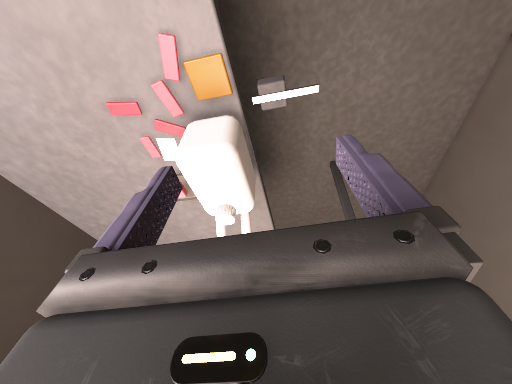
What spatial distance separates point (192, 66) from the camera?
2.266ft

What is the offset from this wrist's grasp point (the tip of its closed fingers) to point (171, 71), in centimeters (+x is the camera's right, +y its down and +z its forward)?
(-27.0, -36.9, 55.3)

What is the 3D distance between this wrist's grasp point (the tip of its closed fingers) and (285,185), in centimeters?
202.5

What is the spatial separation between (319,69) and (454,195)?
1.499m

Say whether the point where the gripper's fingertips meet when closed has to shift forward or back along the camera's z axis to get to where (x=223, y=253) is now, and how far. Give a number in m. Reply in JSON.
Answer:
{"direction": "back", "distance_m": 0.088}

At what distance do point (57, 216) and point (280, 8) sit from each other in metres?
2.637

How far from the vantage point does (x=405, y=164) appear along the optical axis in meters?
1.914

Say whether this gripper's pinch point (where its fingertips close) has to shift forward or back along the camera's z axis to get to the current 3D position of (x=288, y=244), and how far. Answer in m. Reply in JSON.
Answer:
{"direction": "back", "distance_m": 0.090}

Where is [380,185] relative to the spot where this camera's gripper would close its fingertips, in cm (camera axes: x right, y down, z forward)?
(5.5, 1.6, -5.8)

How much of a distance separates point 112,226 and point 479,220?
2206mm

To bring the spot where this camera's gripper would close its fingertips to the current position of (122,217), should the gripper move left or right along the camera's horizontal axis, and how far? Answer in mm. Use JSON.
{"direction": "left", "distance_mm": 66}

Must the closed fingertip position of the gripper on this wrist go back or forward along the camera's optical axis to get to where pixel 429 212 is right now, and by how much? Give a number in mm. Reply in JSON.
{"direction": "back", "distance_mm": 77}

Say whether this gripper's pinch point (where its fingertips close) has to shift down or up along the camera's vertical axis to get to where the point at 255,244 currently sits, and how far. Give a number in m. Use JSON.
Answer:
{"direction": "down", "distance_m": 0.035}

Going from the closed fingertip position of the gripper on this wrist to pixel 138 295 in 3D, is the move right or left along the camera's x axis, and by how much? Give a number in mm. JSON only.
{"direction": "left", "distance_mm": 29}

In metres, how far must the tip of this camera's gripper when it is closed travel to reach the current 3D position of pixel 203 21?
0.670

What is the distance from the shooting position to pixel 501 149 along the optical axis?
133.1 centimetres

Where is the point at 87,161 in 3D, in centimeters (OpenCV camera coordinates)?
(-78.8, -14.3, 102.2)

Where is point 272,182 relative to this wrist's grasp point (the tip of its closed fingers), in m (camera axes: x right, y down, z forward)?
(0.162, -0.073, 1.977)

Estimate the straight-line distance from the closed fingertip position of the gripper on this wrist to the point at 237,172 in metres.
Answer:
0.593

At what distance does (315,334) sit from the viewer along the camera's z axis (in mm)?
42
